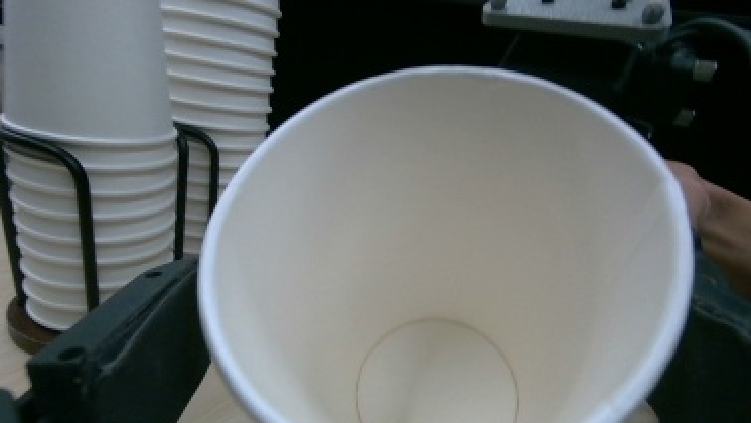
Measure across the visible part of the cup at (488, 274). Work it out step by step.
Actual span: about 7.4 cm
Opposite edges: (200, 274), (691, 274)
Span in the image = 691 - 200 = 491 px
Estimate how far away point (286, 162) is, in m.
0.09
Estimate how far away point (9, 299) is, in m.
0.30
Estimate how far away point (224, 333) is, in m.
0.07
